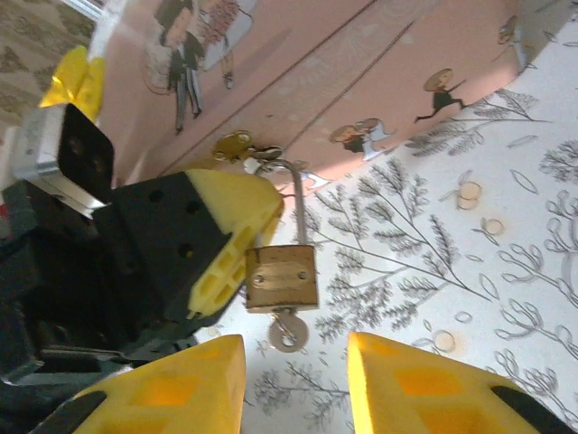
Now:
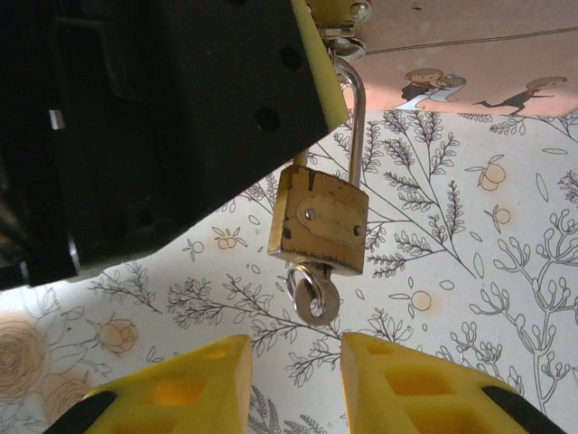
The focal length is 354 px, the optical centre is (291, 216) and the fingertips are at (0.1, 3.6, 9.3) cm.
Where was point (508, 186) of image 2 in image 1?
[488, 196]
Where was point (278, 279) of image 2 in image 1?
[321, 355]
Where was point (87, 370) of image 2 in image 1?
out of view
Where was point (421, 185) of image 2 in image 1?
[406, 231]
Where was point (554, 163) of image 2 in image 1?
[526, 152]
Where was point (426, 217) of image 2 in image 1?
[420, 257]
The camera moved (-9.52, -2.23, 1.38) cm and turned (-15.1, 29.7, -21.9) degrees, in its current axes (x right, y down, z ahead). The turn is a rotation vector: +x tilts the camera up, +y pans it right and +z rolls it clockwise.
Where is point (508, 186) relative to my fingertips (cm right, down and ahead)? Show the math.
Match in image 1: (488, 196)
Lens distortion: small
With the camera's turn undone = (488, 196) rotated by (15.1, -29.7, 21.9) degrees = (304, 144)
Shift in x = 304 - 508 = -204 px
Pixels from centre = 304 - 291 = 13 px
Depth = (focal length * move right - pixels from centre * move ahead) / shift = (354 * (-9.52) - 13 * 1.38) / (-204) = (-3370.08 - 17.94) / (-204) = -3388.02 / (-204) = 16.6 cm
Right of the camera = (x - centre x) * depth / focal length = (508 - 291) * 16.6 / 354 = 10.2 cm
Down from the camera = (y - centre y) * depth / focal length = (186 - 216) * 16.6 / 354 = -1.4 cm
Offset = (right, down, depth) - fingertips = (10.2, -1.4, 16.6) - (0.1, 3.6, 9.3) = (10.1, -5.0, 7.3) cm
Between the fingers? no
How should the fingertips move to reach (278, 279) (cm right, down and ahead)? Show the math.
Match in image 1: (321, 355)
Lens distortion: small
With the camera's turn undone = (321, 355) rotated by (15.1, -29.7, 21.9) degrees = (93, 230)
Shift in x = 93 - 278 = -185 px
Pixels from centre = 93 - 291 = -198 px
Depth = (focal length * move right - pixels from centre * move ahead) / shift = (354 * (-9.52) - (-198) * 1.38) / (-185) = (-3370.08 - (-273.24)) / (-185) = -3096.84 / (-185) = 16.7 cm
Right of the camera = (x - centre x) * depth / focal length = (278 - 291) * 16.7 / 354 = -0.6 cm
Down from the camera = (y - centre y) * depth / focal length = (279 - 216) * 16.7 / 354 = 3.0 cm
Offset = (right, down, depth) - fingertips = (-0.6, 3.0, 16.7) - (0.1, 3.6, 9.3) = (-0.7, -0.6, 7.4) cm
Between the fingers? no
